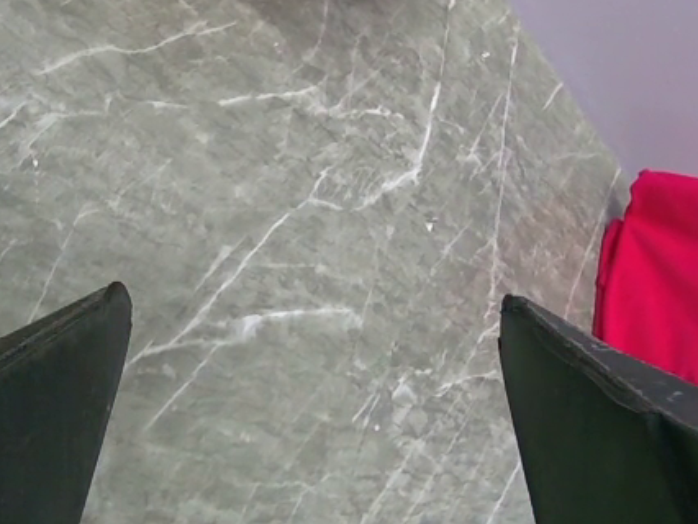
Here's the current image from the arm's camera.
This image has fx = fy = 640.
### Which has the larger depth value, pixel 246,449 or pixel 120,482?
pixel 246,449

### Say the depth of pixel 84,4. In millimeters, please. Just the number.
318

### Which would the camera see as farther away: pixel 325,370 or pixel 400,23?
pixel 400,23

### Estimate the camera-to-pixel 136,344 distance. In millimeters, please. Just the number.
317

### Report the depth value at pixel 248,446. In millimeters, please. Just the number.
356

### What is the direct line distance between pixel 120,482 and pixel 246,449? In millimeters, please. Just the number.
73

